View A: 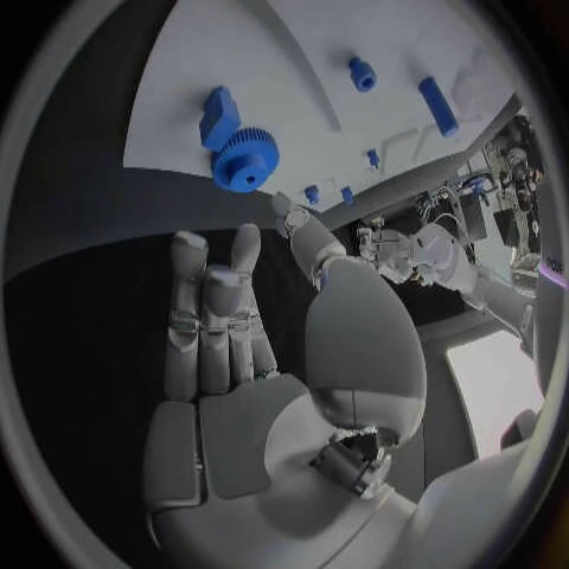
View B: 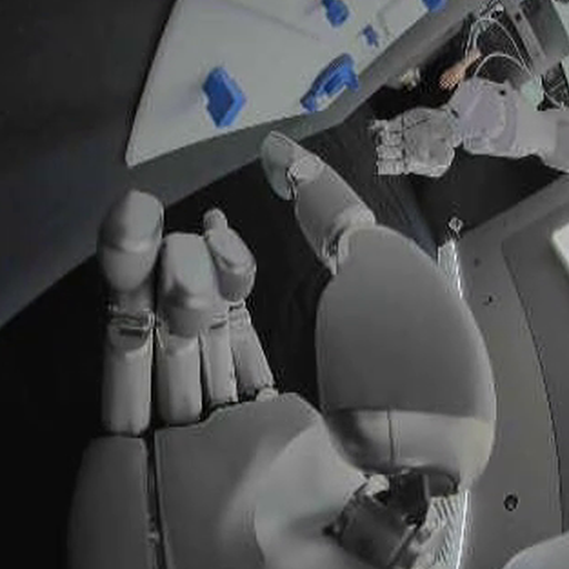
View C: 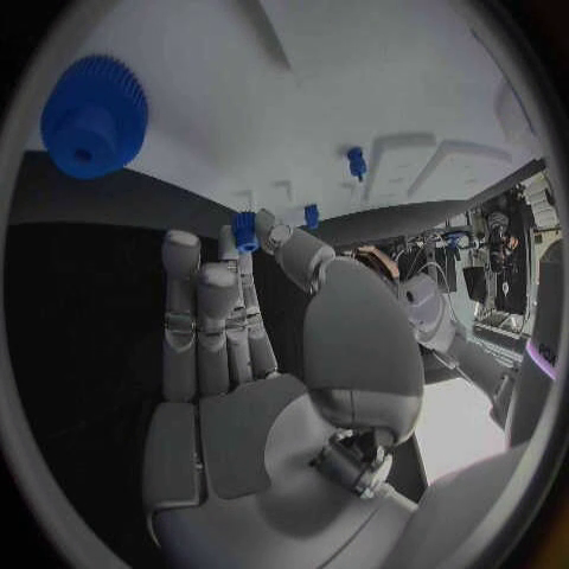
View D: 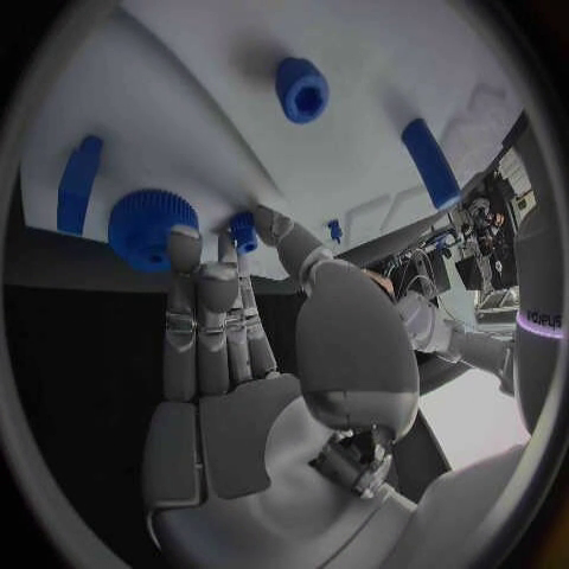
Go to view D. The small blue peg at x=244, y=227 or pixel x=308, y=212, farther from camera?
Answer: Pixel x=308, y=212, by depth.
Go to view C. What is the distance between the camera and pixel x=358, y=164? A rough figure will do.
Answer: Around 11 cm.
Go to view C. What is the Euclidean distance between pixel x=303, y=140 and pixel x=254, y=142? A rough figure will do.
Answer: It comes to 3 cm.
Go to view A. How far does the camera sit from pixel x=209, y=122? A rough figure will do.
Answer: Pixel x=209, y=122 sits about 7 cm away.
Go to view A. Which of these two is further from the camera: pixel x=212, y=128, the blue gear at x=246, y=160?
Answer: the blue gear at x=246, y=160
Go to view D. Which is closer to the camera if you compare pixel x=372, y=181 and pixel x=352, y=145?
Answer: pixel x=352, y=145
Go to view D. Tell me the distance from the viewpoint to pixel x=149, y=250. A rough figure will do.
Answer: Roughly 8 cm from the viewpoint.
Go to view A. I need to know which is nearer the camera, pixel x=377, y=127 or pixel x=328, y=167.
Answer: pixel x=377, y=127
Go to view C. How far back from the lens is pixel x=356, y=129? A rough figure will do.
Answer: Close to 9 cm.
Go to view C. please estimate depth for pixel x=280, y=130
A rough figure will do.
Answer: Looks like 9 cm.
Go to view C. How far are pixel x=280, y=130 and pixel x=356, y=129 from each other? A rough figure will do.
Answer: It comes to 5 cm.
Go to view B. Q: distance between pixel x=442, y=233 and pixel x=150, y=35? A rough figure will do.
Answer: Straight line: 346 cm.
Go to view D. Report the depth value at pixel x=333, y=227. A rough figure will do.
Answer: About 17 cm.
